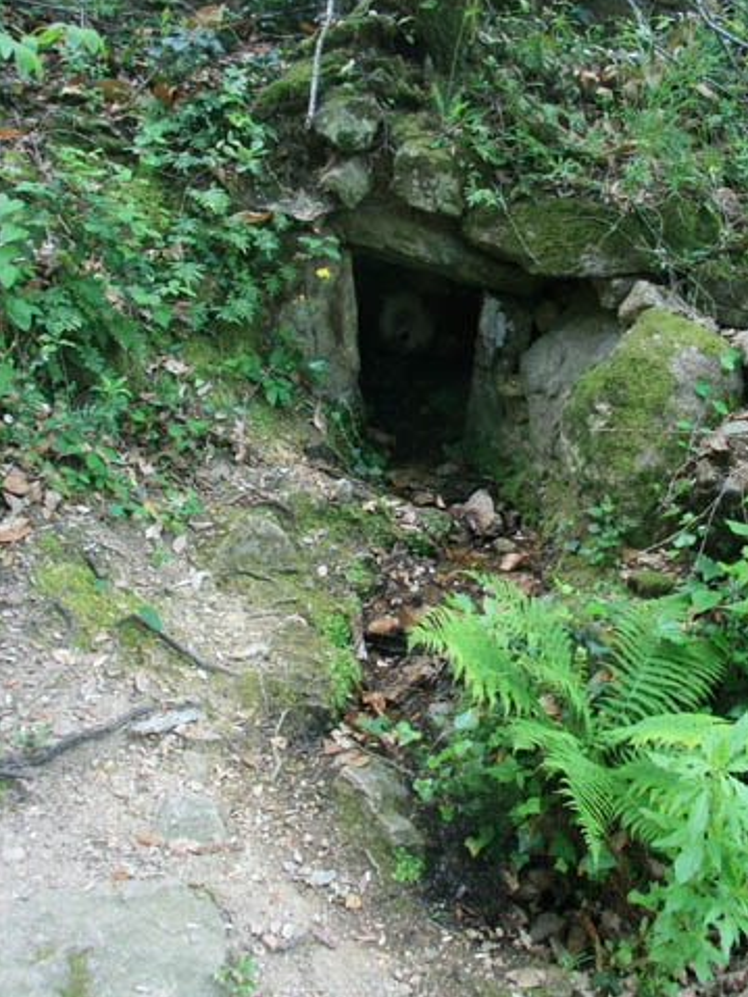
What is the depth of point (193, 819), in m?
2.91
